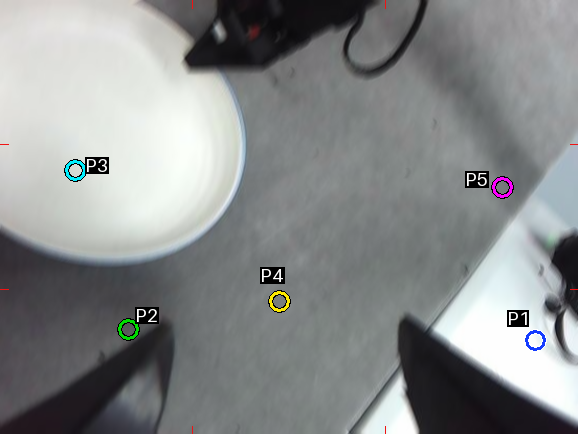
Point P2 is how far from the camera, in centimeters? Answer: Approximately 31.3 cm.
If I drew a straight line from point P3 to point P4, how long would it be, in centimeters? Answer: That's roughly 17.1 cm.
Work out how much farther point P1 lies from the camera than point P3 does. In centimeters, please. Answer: 13.6 cm behind.
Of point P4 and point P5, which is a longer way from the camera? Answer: Probably point P5.
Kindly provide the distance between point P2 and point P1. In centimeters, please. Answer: Straight line: 36.5 cm.
